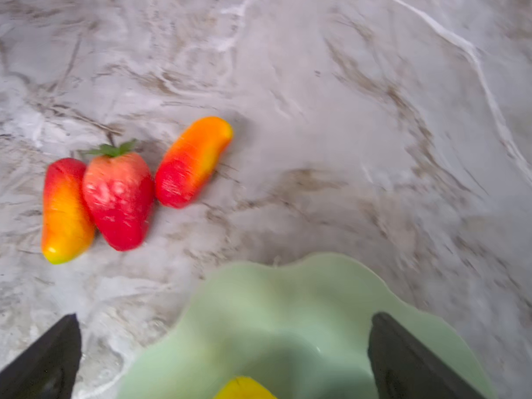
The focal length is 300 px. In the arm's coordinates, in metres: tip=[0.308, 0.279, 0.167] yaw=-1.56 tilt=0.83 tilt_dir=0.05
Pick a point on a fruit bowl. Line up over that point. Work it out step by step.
Fruit bowl: pixel (274, 324)
Where the gripper would land: (231, 303)
Error right in the image: about 0.031 m
Error up in the image: about -0.015 m
Image right, in the arm's axes = (cos(yaw), sin(yaw)) = (cos(-1.56), sin(-1.56)) = (0.011, -1.000)
Image up, in the arm's axes = (-sin(yaw), cos(yaw)) = (1.000, 0.011)
Move = error right * image right + error up * image up = 0.031 * (0.011, -1.000) + (-0.015) * (1.000, 0.011) = (-0.015, -0.031) m
Goal = tip + move = (0.308, 0.279) + (-0.015, -0.031) = (0.293, 0.248) m
Length of the move = sqrt((-0.015)^2 + (-0.031)^2) = 0.034 m
Lined up to begin with (within 0.02 m)? 0.034 >= 0.02, so no
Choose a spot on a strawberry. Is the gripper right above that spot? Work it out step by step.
Strawberry: pixel (117, 184)
Where the gripper would land: (231, 303)
Error right in the image: about -0.084 m
Error up in the image: about 0.076 m
Image right, in the arm's axes = (cos(yaw), sin(yaw)) = (cos(-1.56), sin(-1.56)) = (0.011, -1.000)
Image up, in the arm's axes = (-sin(yaw), cos(yaw)) = (1.000, 0.011)
Move = error right * image right + error up * image up = -0.084 * (0.011, -1.000) + 0.076 * (1.000, 0.011) = (0.075, 0.085) m
Goal = tip + move = (0.308, 0.279) + (0.075, 0.085) = (0.383, 0.364) m
Length of the move = sqrt(0.075^2 + 0.085^2) = 0.113 m
Lined up (within 0.02 m)? 0.113 >= 0.02, so no
